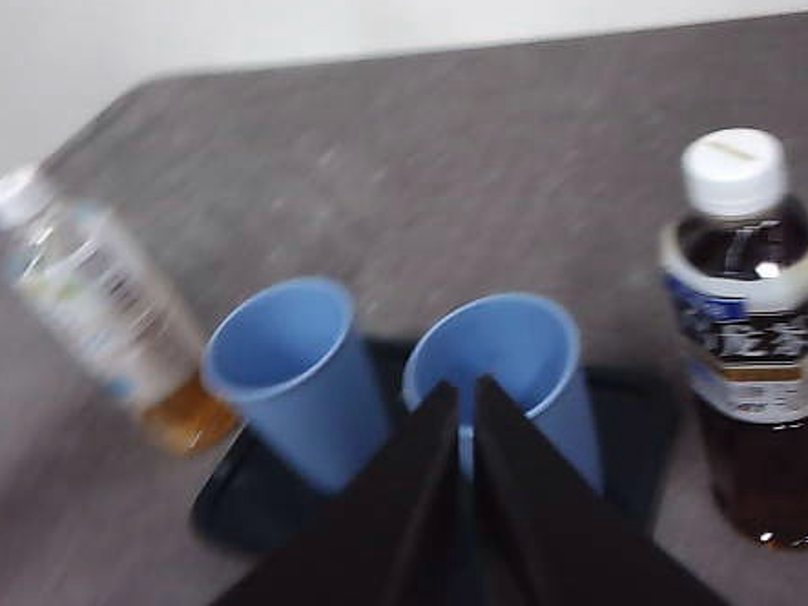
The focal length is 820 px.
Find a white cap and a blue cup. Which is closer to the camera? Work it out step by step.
White cap: pixel (732, 167), depth: about 27.9 cm
Blue cup: pixel (287, 358), depth: about 47.7 cm
Compare the depths: 27.9 < 47.7
Answer: white cap
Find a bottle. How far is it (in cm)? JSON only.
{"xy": [748, 258], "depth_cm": 28.4}
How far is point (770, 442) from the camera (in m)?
0.331
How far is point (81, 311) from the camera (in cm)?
45.1
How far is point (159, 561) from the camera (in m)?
0.481
